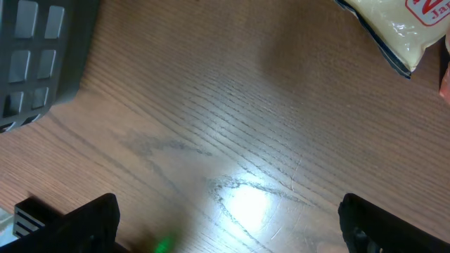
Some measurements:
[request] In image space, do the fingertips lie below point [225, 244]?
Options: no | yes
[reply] no
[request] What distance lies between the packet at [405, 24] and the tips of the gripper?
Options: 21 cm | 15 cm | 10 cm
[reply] 15 cm
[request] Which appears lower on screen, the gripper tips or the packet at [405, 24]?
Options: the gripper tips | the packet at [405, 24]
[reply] the gripper tips
